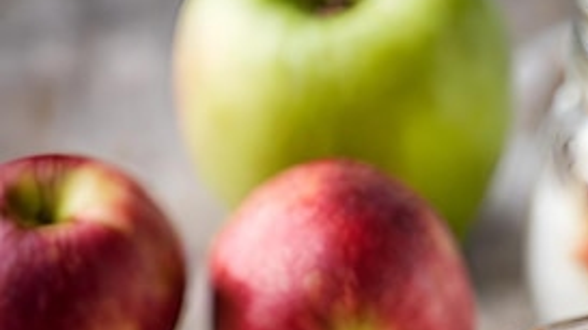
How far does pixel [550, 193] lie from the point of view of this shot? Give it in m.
0.699 metres
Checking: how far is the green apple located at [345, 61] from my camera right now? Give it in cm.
71.6 centimetres
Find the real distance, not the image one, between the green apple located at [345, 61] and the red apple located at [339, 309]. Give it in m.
0.077 metres
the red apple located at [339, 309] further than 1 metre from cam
no
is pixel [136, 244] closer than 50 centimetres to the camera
no
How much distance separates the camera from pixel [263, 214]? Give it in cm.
68.0 centimetres
